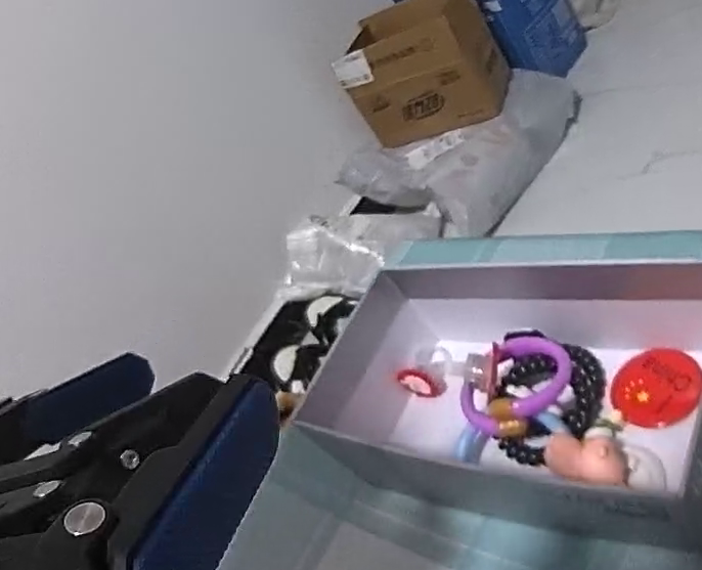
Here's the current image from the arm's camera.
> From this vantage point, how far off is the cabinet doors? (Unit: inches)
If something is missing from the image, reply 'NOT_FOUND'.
NOT_FOUND
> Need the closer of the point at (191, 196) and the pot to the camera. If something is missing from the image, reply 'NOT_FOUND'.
NOT_FOUND
> What's the range from the camera to the grey open box at (517, 501)? (Unit: inches)
If something is missing from the image, reply 'NOT_FOUND'.
8.9 inches.
> At which pixel can you see the red round badge, and how far away, in inches? If something is missing from the image, reply 'NOT_FOUND'.
(657, 386), 9.8 inches
